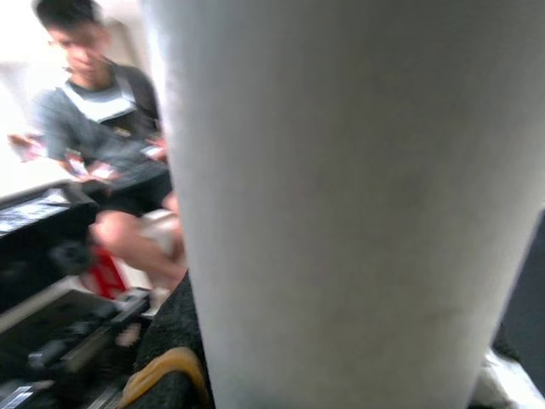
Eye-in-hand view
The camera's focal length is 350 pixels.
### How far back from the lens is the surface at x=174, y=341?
6.4 centimeters

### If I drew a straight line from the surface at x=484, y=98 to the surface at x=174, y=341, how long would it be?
6.2 centimeters

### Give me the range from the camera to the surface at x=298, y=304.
5.2 centimeters

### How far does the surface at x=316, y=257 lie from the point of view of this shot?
4.8 centimeters

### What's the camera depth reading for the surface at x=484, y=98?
4.0 centimeters

